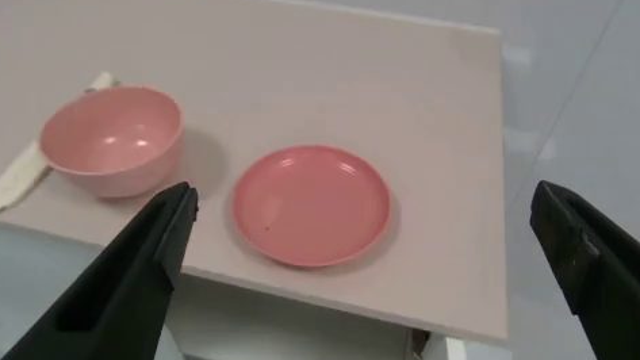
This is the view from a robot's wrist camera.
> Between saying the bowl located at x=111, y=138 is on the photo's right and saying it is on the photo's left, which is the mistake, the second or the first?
The first.
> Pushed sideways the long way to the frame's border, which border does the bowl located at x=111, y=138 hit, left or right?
Right.
